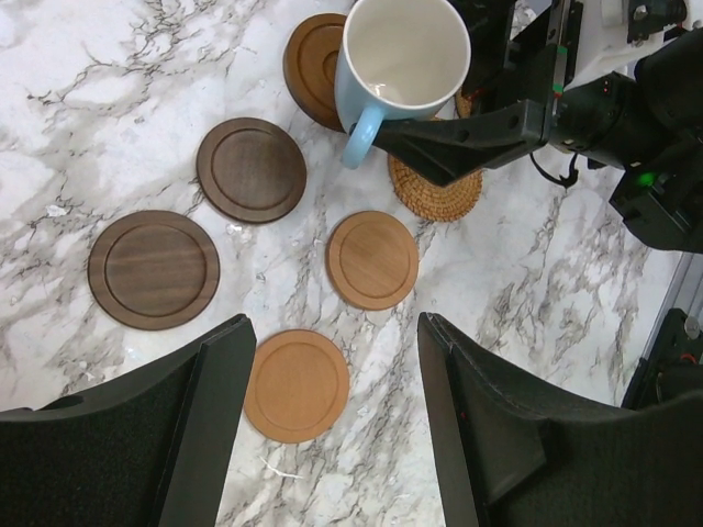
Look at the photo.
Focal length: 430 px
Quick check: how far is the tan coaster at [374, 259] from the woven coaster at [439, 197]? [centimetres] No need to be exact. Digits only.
10
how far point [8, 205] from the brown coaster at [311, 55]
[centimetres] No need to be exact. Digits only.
26
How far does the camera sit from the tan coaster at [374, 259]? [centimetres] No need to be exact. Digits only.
39
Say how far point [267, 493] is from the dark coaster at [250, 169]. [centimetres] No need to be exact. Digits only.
26
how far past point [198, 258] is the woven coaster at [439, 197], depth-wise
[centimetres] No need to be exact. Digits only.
9
